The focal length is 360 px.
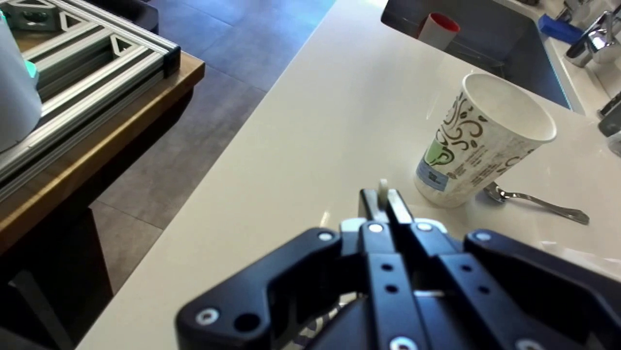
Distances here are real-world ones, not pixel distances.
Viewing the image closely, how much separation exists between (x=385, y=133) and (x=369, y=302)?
0.349 m

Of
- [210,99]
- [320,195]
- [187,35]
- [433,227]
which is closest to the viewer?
[433,227]

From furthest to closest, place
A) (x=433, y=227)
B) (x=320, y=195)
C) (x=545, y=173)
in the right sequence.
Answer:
1. (x=545, y=173)
2. (x=320, y=195)
3. (x=433, y=227)

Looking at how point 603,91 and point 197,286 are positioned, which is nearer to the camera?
point 197,286

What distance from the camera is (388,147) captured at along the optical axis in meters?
0.401

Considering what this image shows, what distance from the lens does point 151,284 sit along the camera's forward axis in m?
0.233

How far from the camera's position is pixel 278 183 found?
0.320 meters

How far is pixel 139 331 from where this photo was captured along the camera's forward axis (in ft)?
0.700

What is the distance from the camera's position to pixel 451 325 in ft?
0.278

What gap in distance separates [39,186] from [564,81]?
91.5cm

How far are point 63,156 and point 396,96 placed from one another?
40.2cm

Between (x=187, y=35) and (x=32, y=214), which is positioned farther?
(x=187, y=35)

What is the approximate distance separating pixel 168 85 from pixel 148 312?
37.9 centimetres

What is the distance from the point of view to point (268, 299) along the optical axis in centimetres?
9.3

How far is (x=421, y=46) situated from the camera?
1.986 feet

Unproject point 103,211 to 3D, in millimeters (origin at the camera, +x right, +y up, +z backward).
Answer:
(-675, -114, -1144)

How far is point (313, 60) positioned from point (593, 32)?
72.1cm

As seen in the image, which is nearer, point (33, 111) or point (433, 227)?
point (433, 227)

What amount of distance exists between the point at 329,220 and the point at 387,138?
0.493ft

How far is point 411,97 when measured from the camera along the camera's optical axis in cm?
48.8

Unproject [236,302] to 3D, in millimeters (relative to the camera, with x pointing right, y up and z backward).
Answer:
(-19, -32, -90)

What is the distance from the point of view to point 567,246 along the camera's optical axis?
383 millimetres

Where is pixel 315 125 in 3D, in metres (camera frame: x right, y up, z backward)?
(0.002, 0.056, -0.389)
